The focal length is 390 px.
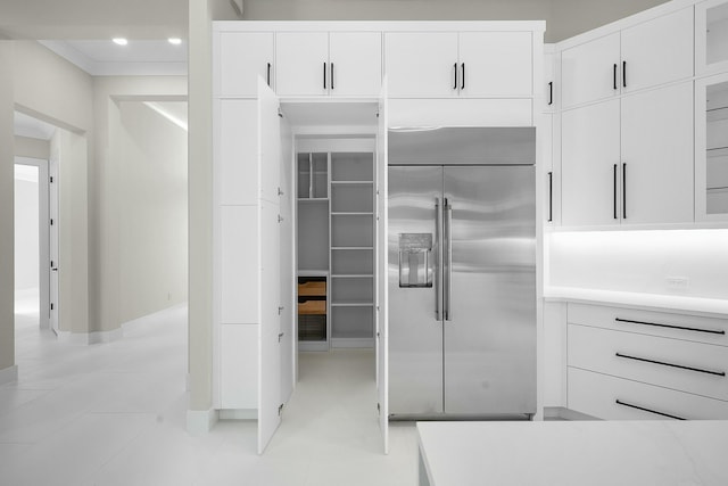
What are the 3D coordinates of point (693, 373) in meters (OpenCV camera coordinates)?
(1.99, 0.79, 2.34)

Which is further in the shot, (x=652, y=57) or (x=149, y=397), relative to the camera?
(x=149, y=397)

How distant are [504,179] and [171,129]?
653 cm

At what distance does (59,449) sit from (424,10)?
452cm

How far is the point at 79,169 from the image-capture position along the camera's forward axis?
491 centimetres

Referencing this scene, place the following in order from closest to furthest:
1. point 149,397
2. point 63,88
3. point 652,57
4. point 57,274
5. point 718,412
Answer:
point 718,412, point 652,57, point 149,397, point 63,88, point 57,274

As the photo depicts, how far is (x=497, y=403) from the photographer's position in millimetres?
2787

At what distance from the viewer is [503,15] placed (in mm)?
3707

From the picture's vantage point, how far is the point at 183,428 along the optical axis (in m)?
2.81

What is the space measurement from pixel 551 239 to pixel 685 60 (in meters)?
1.50

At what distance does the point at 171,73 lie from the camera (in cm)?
488

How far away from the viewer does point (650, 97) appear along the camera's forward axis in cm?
272

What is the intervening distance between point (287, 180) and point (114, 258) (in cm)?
329

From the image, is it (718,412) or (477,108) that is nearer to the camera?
(718,412)

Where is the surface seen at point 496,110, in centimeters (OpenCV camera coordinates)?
(100, -100, 293)

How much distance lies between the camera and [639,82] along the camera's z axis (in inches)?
109

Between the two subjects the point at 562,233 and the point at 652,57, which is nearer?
the point at 652,57

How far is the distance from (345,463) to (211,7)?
3.27m

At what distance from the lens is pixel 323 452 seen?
2.48m

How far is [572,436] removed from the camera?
82 centimetres

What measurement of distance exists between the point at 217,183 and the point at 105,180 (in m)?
3.10

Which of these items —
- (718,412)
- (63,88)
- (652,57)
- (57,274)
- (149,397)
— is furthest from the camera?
(57,274)

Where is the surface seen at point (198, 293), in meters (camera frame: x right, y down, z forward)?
(-1.19, 0.36, 2.78)
